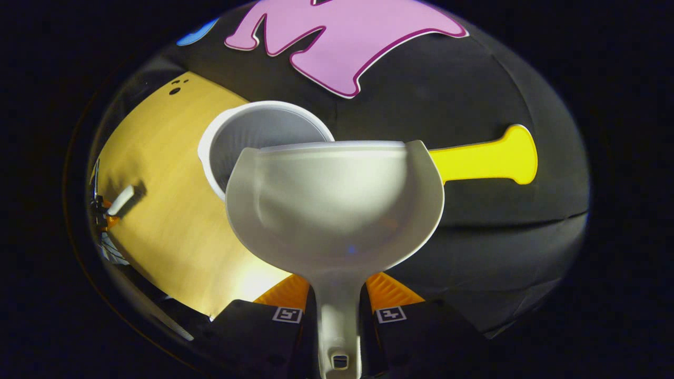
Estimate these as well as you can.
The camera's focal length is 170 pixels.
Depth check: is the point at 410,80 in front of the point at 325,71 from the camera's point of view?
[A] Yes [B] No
[A]
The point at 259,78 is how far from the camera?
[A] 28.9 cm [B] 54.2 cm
[A]
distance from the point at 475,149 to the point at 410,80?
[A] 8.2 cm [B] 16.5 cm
[B]
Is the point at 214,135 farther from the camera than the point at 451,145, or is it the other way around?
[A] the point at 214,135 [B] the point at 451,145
[B]
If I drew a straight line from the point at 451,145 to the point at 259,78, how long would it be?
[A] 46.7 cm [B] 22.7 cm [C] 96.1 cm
[A]
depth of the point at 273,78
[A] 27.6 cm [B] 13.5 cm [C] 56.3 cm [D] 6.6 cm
[A]
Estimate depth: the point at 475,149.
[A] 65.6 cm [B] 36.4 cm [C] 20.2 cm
[C]
